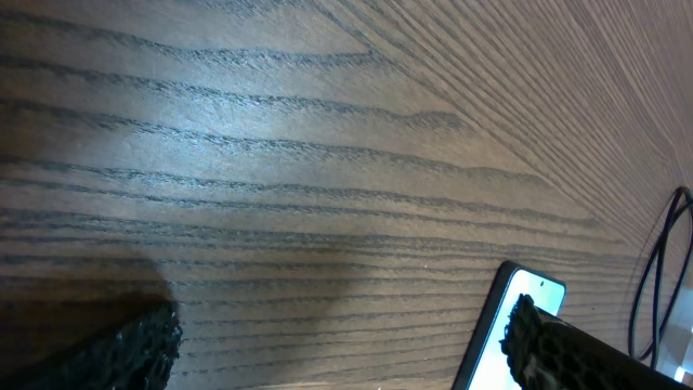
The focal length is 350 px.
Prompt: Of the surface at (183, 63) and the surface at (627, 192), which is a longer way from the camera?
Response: Checking the surface at (183, 63) against the surface at (627, 192), the farther from the camera turns out to be the surface at (627, 192).

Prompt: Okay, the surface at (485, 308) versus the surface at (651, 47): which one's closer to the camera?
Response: When the surface at (485, 308) and the surface at (651, 47) are compared by distance to the camera, the closer is the surface at (485, 308).

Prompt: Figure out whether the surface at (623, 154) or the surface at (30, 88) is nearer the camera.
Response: Out of the surface at (30, 88) and the surface at (623, 154), closest to the camera is the surface at (30, 88).

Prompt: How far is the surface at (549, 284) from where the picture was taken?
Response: From the lens, the surface at (549, 284) is about 21.2 cm away.

